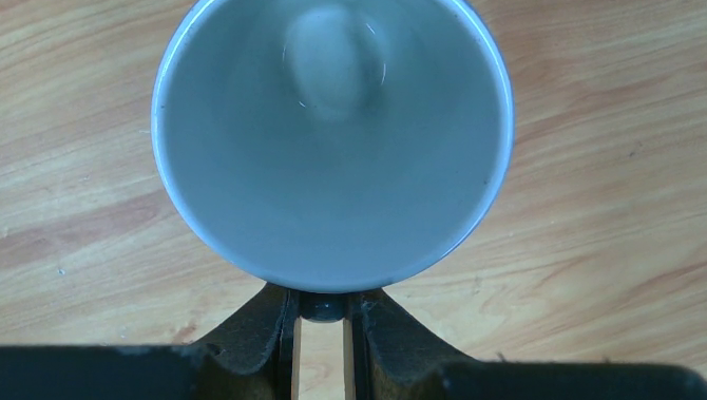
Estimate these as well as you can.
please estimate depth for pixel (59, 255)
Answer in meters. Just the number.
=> 0.19
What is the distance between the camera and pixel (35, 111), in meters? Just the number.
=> 0.17
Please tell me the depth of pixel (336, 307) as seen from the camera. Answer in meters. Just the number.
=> 0.11
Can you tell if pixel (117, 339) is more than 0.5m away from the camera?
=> No.
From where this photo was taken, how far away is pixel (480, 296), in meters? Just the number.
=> 0.21
